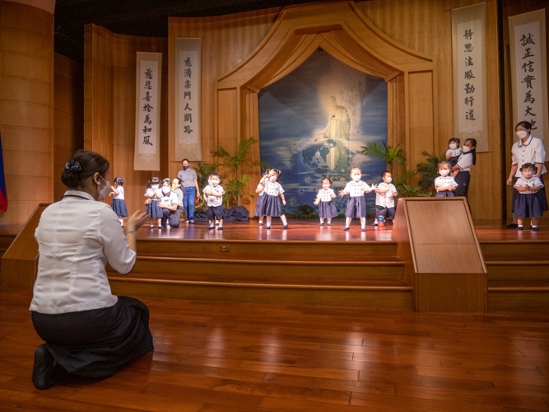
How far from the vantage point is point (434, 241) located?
3398 mm

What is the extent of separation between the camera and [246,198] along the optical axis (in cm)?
949

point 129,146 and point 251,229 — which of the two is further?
point 129,146

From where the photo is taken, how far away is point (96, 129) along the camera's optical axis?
9.91 meters

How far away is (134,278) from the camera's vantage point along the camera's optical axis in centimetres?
389

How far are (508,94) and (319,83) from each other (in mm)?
4410

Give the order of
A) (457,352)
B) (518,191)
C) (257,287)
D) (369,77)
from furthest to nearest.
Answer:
(369,77), (518,191), (257,287), (457,352)

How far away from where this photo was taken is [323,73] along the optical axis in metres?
10.4

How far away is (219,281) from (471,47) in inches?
294

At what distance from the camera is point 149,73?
10031 mm

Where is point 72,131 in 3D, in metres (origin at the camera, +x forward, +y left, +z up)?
(11.09, 5.72, 2.11)

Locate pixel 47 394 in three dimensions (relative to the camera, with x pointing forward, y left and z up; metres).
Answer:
(1.85, 1.08, -0.89)

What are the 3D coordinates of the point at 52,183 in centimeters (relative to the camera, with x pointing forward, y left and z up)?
(888, 506, 51)

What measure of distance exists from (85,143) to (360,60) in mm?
7087

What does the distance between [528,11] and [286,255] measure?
7.74 m

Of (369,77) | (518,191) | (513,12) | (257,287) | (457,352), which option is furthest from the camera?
(369,77)

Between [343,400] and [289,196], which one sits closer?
[343,400]

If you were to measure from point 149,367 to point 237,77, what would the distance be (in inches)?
328

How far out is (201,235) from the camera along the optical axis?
5402 mm

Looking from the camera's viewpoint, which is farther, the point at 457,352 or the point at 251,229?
the point at 251,229

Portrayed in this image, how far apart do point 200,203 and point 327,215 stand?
331 centimetres

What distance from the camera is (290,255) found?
426cm

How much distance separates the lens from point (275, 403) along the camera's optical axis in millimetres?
1743
